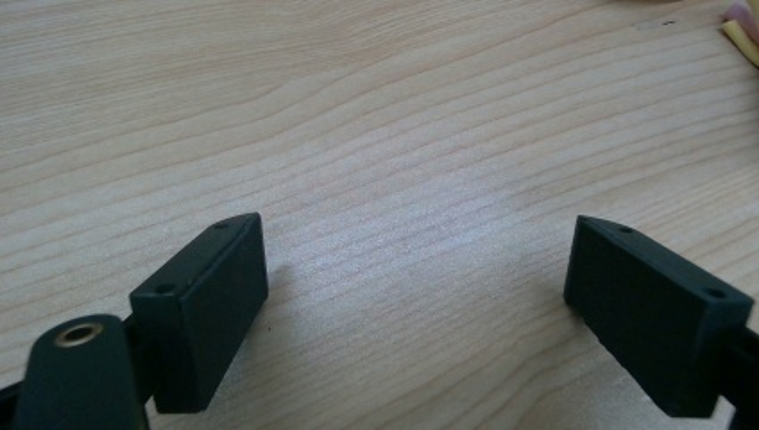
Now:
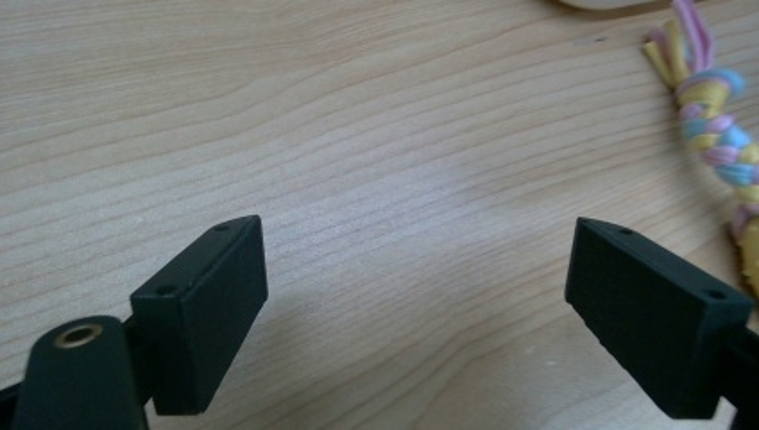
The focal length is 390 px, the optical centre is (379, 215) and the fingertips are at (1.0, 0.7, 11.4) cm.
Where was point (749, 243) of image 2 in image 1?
out of view
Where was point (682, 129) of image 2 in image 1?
out of view
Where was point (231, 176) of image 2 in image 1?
[263, 182]
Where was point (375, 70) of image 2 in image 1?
[416, 66]
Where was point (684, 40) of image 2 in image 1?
out of view
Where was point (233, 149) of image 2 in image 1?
[266, 153]
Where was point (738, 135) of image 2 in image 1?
out of view
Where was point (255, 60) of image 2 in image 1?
[288, 61]
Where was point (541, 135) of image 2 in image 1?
[609, 128]
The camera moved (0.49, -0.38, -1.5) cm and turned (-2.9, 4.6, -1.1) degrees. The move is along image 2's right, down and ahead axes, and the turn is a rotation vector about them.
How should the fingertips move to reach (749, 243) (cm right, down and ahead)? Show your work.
Match in image 1: out of view, so can't triangulate
Estimated depth ≈ 12.2 cm
Right of the camera = (x − centre x) × depth ÷ focal length = (749 − 379) × 12.2 ÷ 390 = 11.6 cm
Down from the camera = (y − centre y) × depth ÷ focal length = (243 − 215) × 12.2 ÷ 390 = 0.9 cm
Offset = (right, down, depth) − fingertips = (11.6, 0.9, 12.2) − (1.0, 0.7, 11.4) = (10.6, 0.2, 0.8) cm
Is that point where the fingertips would close? no
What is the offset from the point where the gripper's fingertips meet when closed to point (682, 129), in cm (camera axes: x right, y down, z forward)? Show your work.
Match in image 1: out of view, so can't triangulate
Estimated depth ≈ 14.7 cm
Right of the camera ≈ 11.6 cm
Down from the camera ≈ -3.3 cm
Offset = (right, down, depth) − fingertips = (11.6, -3.3, 14.7) − (1.0, 0.7, 11.4) = (10.6, -4.0, 3.3) cm
Is that point where the fingertips would close? no
